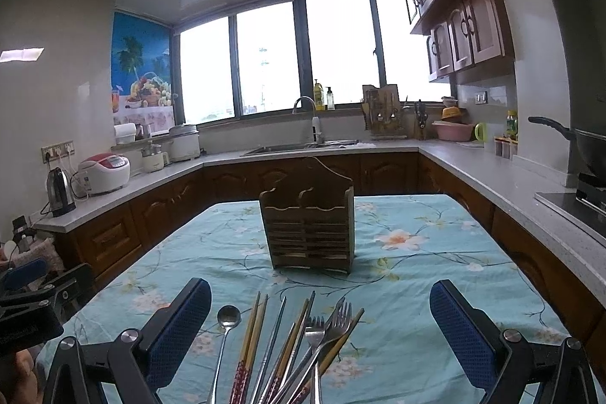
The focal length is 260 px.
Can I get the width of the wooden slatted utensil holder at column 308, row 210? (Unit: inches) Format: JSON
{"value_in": 5.9}
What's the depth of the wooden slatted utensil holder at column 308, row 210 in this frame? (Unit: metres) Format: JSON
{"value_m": 0.403}
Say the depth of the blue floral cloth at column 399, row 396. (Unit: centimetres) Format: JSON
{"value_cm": 19.5}
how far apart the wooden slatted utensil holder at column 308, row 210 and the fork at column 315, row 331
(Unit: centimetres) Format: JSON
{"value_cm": 18.2}
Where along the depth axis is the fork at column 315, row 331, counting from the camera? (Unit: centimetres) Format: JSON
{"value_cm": 29.9}
